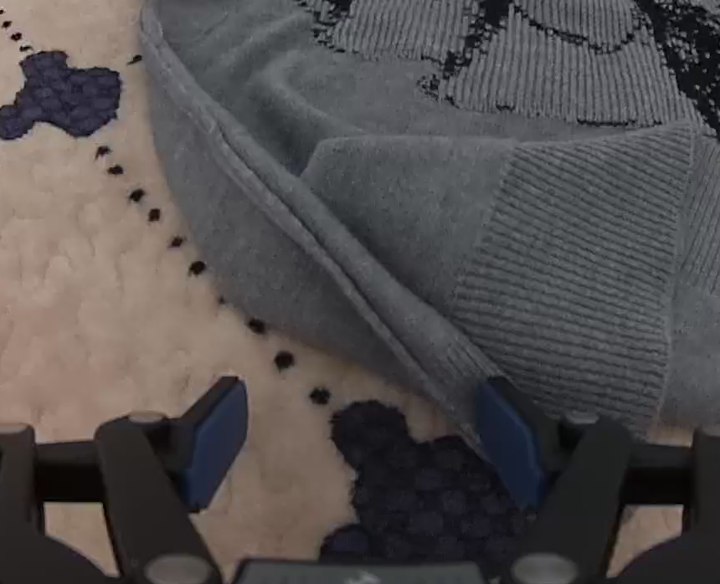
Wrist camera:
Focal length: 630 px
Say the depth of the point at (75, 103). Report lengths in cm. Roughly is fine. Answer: 24 centimetres
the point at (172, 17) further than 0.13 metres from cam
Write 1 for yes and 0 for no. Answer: 1
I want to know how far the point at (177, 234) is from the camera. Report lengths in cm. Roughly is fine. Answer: 20 centimetres
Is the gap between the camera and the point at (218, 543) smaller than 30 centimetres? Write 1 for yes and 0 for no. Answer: 1
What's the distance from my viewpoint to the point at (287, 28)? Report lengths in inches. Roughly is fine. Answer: 10 inches
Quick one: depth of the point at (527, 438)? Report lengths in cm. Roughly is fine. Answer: 11 centimetres
